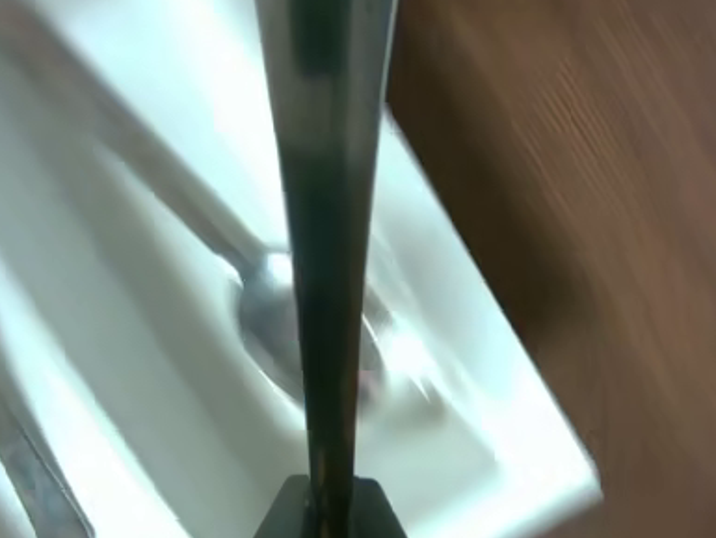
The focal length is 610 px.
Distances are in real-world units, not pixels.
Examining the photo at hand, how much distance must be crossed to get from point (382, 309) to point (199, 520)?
0.105 metres

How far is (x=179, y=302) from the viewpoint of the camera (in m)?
0.217

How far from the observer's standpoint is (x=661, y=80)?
231 millimetres

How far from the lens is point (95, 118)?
0.212 meters

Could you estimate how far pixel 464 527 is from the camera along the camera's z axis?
0.182 m

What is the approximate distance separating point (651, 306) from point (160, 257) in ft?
0.608

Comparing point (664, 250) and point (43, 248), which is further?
point (664, 250)

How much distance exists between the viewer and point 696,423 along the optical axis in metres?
0.239

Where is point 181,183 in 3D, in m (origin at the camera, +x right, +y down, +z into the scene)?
(-0.064, -0.031, 0.216)

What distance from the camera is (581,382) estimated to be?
234 millimetres

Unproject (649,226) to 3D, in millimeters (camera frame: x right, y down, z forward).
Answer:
(110, -16, 233)

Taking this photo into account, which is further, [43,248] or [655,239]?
[655,239]

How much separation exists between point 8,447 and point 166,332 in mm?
73

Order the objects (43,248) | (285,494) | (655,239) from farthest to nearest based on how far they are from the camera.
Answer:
(655,239) → (43,248) → (285,494)

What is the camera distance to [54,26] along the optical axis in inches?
8.21

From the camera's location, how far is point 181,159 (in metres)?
0.216

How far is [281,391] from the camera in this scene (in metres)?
0.222

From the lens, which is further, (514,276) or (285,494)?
(514,276)

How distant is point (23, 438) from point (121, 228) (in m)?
0.086

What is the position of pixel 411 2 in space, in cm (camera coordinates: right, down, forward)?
(1.9, -9.6, 22.1)

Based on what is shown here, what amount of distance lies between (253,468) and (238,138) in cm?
12.2

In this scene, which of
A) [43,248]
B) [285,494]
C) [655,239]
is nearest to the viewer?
[285,494]
